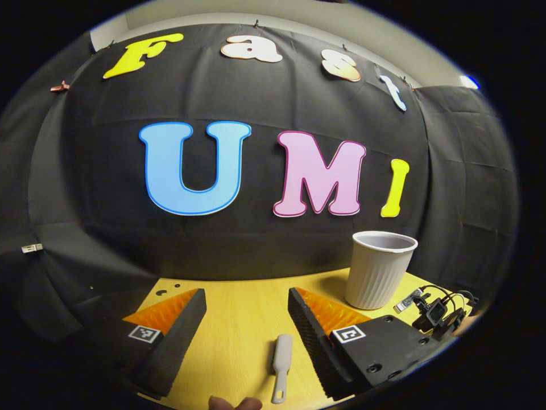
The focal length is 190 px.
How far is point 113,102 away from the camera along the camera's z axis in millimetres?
335

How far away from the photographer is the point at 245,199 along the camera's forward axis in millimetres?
551

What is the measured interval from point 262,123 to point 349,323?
571mm

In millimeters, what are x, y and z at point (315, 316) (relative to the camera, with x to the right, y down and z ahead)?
(31, 82, 97)

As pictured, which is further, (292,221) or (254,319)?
(292,221)

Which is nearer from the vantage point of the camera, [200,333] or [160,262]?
[200,333]

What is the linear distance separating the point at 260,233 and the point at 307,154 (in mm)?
332

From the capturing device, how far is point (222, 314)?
438mm

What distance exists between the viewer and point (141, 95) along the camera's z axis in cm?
36.8

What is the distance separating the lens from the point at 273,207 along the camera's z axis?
57.9 cm

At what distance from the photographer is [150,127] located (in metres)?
0.403

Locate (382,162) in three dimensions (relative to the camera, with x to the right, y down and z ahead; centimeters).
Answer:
(47.9, -20.9, 66.5)

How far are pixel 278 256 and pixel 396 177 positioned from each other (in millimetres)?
663

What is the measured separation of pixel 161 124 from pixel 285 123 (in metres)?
0.387

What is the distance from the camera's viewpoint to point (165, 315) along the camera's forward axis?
0.083 meters

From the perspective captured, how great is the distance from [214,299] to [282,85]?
85.6cm

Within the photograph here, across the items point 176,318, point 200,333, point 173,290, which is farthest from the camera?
point 173,290

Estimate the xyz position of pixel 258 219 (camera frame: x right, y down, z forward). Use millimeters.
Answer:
(-46, 53, 577)

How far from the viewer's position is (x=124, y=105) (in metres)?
0.356

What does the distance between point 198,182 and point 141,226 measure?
25.3 centimetres

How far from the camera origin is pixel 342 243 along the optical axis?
2.254ft

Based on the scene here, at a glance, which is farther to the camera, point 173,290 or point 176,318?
point 173,290

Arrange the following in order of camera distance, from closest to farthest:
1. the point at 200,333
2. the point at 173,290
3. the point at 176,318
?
the point at 176,318 < the point at 200,333 < the point at 173,290
